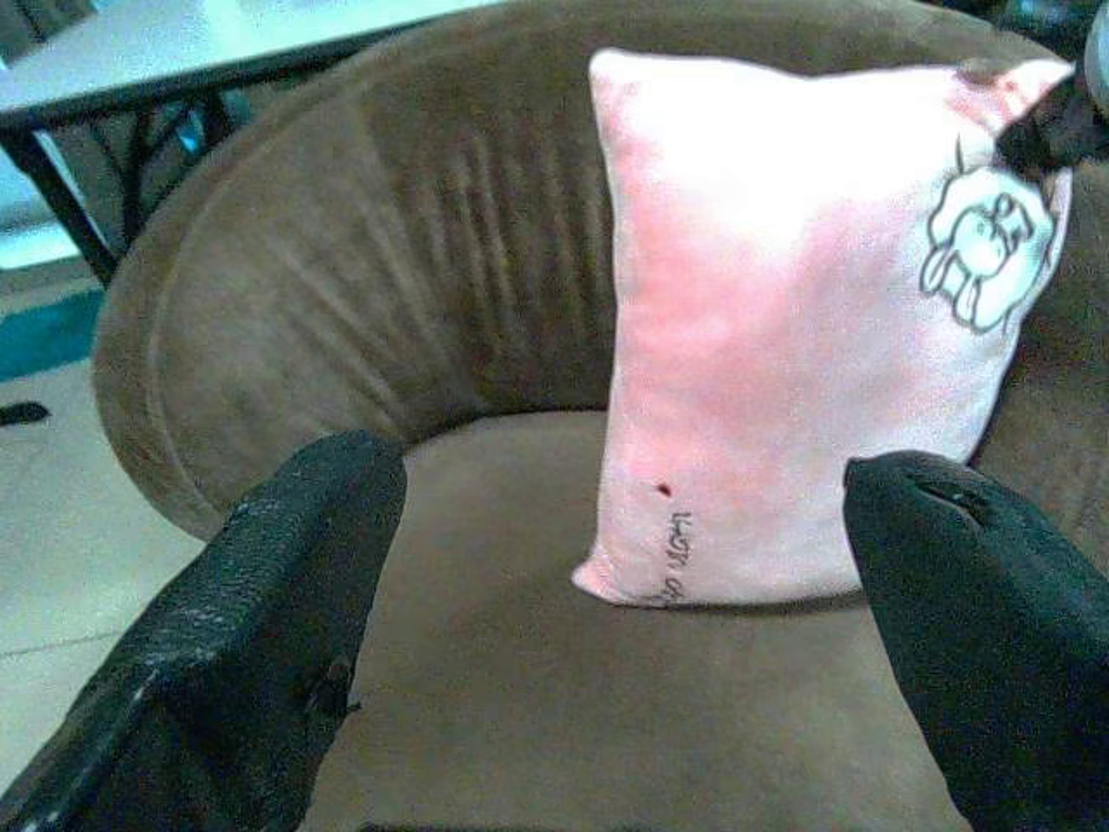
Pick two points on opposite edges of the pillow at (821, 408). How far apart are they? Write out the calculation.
Physical size ≈ 33.4 cm
Opposite edges: (815, 596), (832, 76)
Size in the image = √((832 - 815)² + (596 - 76)²) = 520 px
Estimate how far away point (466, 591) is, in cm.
57.7
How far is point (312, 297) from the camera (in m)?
0.638
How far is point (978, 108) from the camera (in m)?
0.367
